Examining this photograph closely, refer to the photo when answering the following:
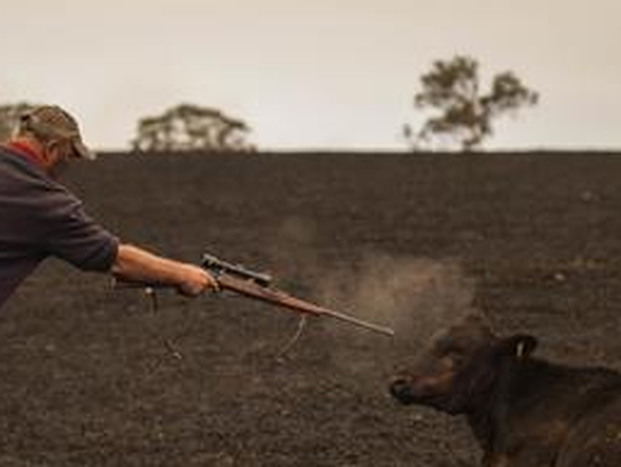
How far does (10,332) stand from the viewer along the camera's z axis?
1588 cm

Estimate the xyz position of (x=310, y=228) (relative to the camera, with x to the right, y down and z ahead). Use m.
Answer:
(0.00, -0.07, 21.03)

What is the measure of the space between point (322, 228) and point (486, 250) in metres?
2.79

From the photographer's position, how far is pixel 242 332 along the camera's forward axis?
1548cm

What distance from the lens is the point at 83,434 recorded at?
1131cm

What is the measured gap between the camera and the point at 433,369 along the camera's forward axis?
876 centimetres

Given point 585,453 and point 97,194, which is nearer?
point 585,453

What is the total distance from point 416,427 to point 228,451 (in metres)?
1.63

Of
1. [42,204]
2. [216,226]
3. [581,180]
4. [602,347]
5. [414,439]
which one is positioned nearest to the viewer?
[42,204]

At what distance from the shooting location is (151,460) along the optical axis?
33.8 feet

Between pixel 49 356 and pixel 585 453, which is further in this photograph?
pixel 49 356

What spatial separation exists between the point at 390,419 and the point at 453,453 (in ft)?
3.85

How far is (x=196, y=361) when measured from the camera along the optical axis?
14109 mm

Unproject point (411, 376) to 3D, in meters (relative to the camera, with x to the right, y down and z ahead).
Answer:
(0.61, 0.86, 8.76)

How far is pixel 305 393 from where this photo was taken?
12.5 m

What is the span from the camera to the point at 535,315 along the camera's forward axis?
50.9 feet

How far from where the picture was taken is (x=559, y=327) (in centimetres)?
1494

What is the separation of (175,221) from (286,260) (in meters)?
3.78

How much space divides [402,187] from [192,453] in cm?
1472

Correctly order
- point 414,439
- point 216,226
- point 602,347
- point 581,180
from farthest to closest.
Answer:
point 581,180, point 216,226, point 602,347, point 414,439

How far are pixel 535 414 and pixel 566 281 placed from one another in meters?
8.92

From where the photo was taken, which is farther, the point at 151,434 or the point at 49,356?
the point at 49,356

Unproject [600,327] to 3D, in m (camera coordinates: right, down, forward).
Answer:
(2.92, 0.95, 14.79)
